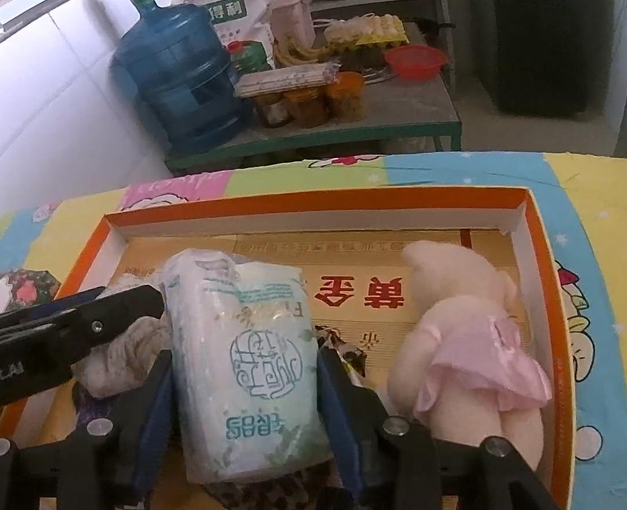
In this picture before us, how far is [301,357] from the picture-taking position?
0.111m

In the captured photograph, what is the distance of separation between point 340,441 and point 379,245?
0.139 metres

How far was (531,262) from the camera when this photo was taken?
0.162 m

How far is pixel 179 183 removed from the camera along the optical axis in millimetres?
311

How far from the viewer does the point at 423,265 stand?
0.147 meters

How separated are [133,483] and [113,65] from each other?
3.248 feet

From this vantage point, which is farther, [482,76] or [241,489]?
[482,76]

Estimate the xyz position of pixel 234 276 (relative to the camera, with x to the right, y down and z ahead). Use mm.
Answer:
(-28, 8, 123)

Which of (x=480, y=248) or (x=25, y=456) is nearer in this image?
(x=25, y=456)

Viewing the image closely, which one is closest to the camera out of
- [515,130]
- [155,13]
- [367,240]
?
[367,240]

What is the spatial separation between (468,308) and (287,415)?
0.074 m

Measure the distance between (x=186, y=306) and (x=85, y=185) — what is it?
2.467 feet

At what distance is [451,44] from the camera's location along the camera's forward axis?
1.508 meters

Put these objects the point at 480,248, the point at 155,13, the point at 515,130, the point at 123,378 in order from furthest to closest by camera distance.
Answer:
the point at 515,130
the point at 155,13
the point at 480,248
the point at 123,378

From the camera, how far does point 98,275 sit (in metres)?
0.238

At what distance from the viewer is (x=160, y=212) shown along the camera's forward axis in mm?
236

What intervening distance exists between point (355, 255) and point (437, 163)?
0.104 meters

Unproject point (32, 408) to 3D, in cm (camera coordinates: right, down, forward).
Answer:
(-18.5, 10.5, 16.8)

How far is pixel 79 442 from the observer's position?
59mm

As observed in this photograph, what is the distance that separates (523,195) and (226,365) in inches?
6.79

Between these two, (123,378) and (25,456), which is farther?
(123,378)

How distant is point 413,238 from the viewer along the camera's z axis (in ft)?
0.667

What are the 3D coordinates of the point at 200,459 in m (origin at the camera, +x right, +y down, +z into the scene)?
(-0.032, 0.062, 0.090)
